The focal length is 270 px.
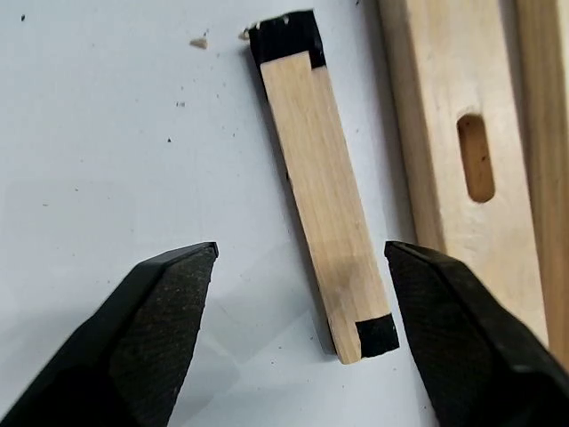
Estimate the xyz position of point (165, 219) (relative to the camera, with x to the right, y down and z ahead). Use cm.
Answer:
(-5.4, -0.5, 11.5)

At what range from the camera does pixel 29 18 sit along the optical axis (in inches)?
4.32

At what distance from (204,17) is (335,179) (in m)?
0.089

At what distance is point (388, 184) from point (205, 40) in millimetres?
100

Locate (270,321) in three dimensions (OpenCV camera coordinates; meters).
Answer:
(-0.010, 0.040, 0.118)

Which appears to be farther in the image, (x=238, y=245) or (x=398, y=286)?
(x=238, y=245)

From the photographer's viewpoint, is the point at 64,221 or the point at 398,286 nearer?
the point at 398,286

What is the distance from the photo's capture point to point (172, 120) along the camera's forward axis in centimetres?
11.5

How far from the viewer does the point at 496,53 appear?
0.102 metres

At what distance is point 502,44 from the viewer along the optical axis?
10.2cm

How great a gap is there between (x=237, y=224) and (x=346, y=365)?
0.257 feet

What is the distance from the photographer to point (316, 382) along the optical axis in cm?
11.9

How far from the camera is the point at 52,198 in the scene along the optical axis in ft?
0.367

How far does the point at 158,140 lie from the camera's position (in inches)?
4.50

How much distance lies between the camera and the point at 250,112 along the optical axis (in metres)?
0.116

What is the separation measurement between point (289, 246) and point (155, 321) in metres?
0.064

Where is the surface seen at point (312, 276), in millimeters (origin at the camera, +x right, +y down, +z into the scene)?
(8, 20, 118)

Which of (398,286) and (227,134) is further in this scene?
(227,134)

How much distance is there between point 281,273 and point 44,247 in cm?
9.8

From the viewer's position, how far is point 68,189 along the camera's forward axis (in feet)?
0.368

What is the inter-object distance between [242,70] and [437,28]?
3.06 inches
